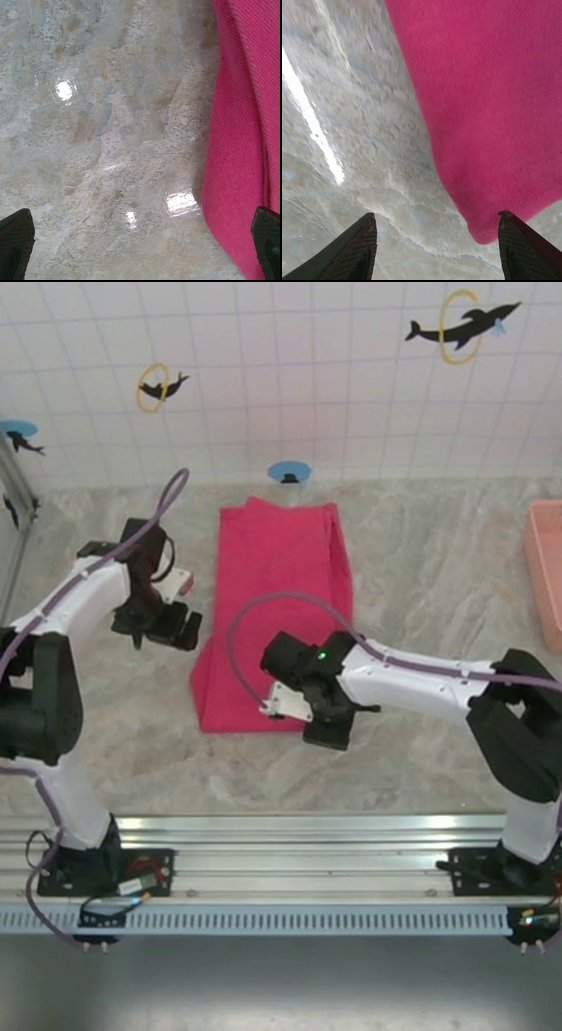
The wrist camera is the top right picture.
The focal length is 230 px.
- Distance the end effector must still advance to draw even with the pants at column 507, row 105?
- 1.4 inches.
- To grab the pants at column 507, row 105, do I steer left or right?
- Right.
